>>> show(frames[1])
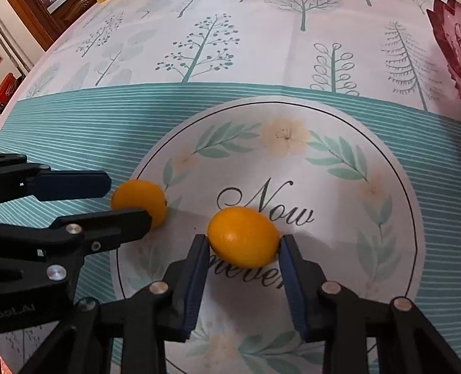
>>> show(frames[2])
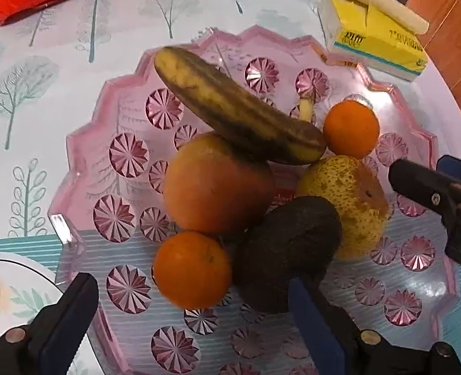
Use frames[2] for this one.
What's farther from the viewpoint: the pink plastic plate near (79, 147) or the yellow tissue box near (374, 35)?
The yellow tissue box

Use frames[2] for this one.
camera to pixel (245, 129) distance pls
14.8 centimetres

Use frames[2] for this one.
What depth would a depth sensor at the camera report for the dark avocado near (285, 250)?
13.9 centimetres

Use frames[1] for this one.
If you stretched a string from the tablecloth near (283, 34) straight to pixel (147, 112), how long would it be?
15.1 centimetres

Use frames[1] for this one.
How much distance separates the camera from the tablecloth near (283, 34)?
20.4 centimetres

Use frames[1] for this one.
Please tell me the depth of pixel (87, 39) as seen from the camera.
31.9 centimetres

